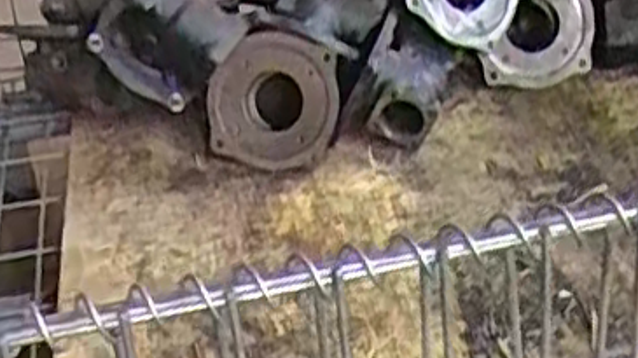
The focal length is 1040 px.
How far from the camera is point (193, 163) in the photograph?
1239mm

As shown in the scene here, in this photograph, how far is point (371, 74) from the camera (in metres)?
1.15

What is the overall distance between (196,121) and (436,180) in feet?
0.96

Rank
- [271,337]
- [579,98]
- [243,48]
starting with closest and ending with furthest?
[271,337]
[243,48]
[579,98]

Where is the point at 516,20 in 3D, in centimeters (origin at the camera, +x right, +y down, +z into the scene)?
(23.7, -19.1, 124.4)

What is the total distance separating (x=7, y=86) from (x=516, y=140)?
772 mm

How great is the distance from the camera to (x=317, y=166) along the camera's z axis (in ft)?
3.95

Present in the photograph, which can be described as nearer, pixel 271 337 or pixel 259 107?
pixel 271 337

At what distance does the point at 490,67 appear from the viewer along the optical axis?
125.8 cm

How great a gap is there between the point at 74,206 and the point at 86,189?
29 mm

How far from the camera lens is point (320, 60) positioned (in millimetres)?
1125

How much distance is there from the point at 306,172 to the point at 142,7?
0.879 ft

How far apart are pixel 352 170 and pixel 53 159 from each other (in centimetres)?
47.0

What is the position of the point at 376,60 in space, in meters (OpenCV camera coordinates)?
(0.064, -0.131, 1.147)

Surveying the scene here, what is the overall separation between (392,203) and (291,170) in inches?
5.07

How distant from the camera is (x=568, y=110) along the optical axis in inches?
49.43

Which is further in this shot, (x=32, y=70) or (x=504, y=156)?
(x=32, y=70)

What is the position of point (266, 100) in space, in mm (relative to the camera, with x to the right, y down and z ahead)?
(-59, -89, 1174)

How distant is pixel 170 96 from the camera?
1.21m

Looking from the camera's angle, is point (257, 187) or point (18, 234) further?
point (18, 234)

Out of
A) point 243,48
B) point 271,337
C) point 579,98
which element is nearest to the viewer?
point 271,337

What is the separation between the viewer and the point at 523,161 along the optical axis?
121.0 centimetres

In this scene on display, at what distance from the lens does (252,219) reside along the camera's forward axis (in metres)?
1.16
